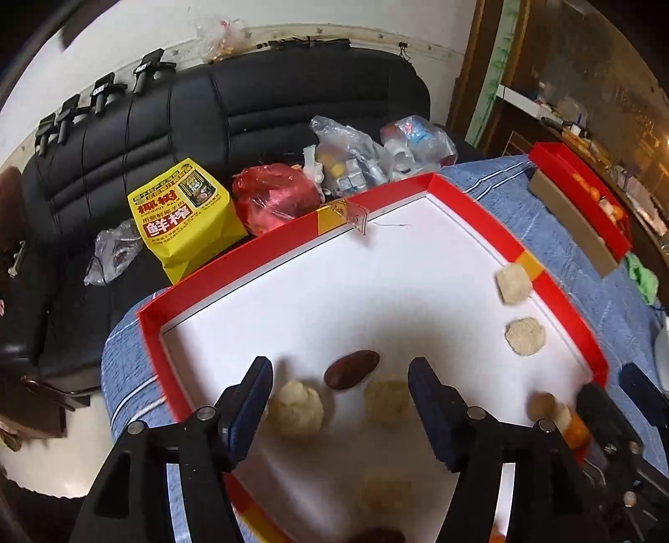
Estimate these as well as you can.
Measured from the camera, the dark brown date-like fruit at [352, 369] is 12.7 cm away.
Comparing how far the white tray at [418, 259] and the surface at [250, 433] are from the camera, the farther is the white tray at [418, 259].
Of the surface at [460, 457] and the surface at [243, 159], the one nearer the lens is the surface at [460, 457].
The depth of the surface at [232, 240] is 55.7 cm.
The direct distance between the white tray at [418, 259] and the dark brown date-like fruit at [352, 369] works out to 10.2 cm.
The camera is separated from the surface at [396, 211] by 20.9 cm.
The estimated depth of the surface at [385, 378] from the camera is 13.7 cm.
